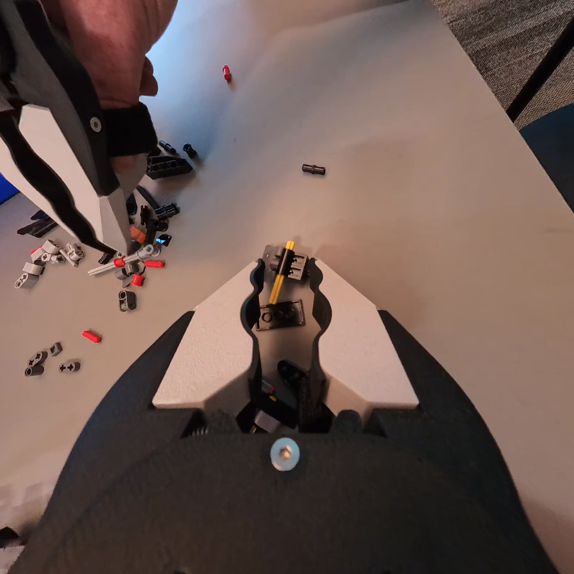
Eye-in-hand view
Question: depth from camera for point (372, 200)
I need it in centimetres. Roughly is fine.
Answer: 16

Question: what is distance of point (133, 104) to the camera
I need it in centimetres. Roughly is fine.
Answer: 13

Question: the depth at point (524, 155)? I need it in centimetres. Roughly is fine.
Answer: 14

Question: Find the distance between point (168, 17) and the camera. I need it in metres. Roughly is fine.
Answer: 0.13

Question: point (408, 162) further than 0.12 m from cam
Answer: Yes

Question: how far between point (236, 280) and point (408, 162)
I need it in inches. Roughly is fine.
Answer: 5

